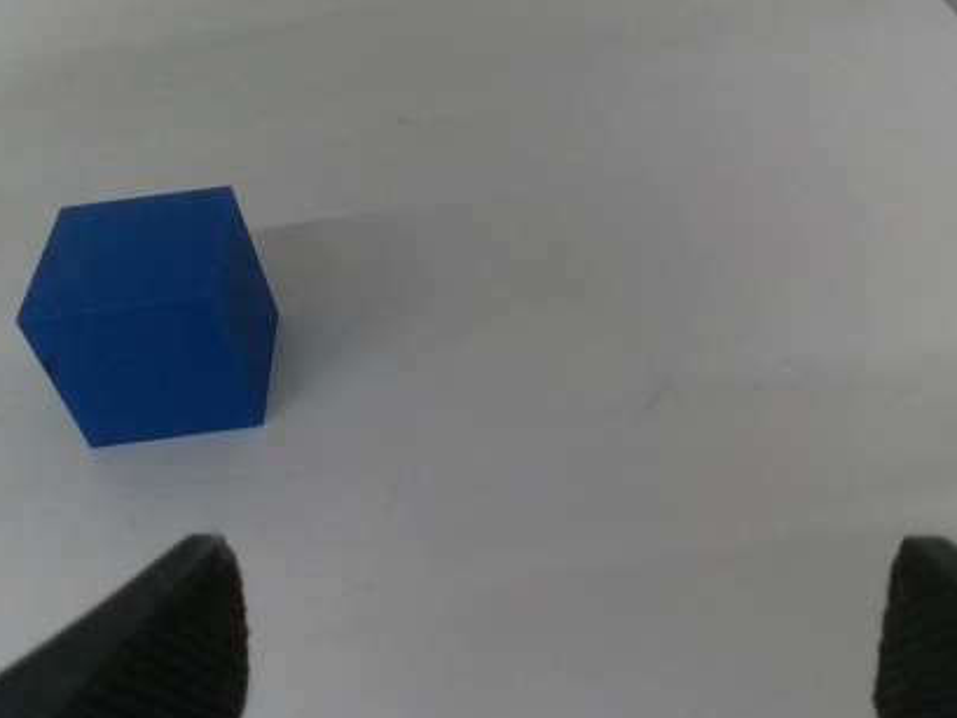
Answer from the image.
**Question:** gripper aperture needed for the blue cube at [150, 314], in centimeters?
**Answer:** 7.3 centimetres.

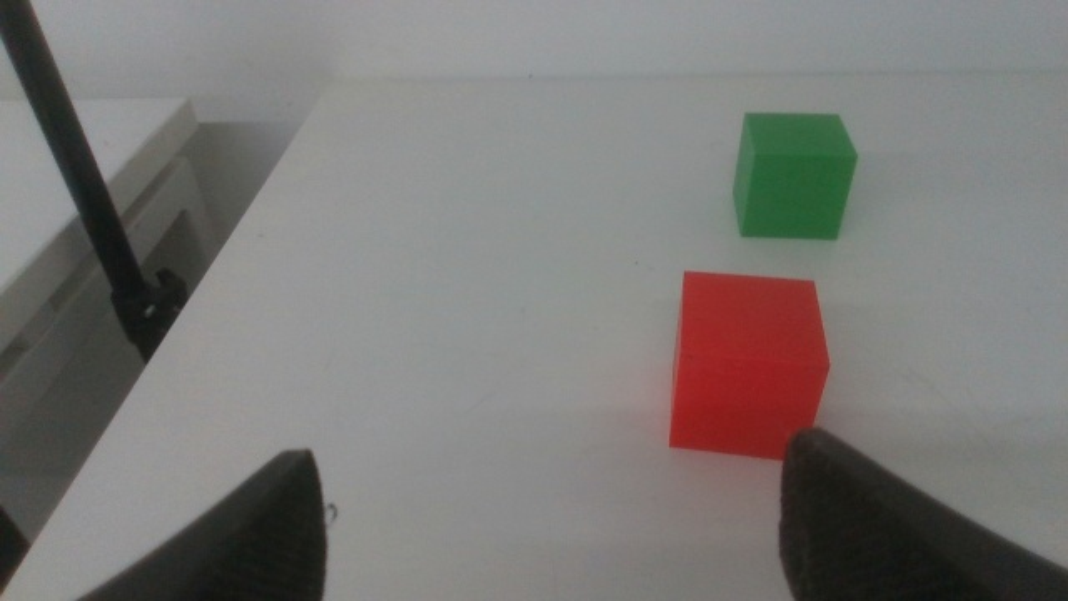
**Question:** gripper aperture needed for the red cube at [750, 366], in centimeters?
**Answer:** 5.2 centimetres.

